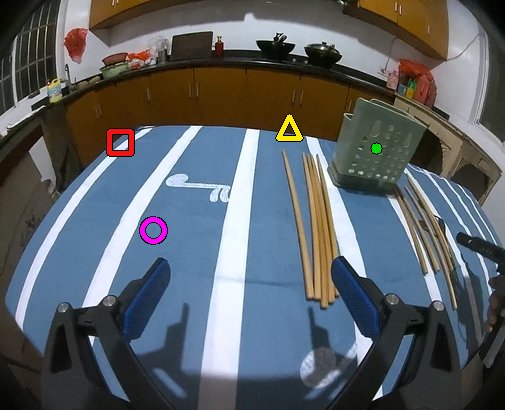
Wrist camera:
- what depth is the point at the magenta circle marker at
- It's roughly 7.9 inches from the lens.
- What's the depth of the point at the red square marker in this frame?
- It's about 14.0 inches away.
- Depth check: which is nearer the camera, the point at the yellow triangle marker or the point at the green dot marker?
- The point at the green dot marker sits closer.
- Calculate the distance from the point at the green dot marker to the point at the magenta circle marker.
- Roughly 12.5 inches.
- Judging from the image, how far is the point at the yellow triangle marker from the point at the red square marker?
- It's about 50.9 inches.
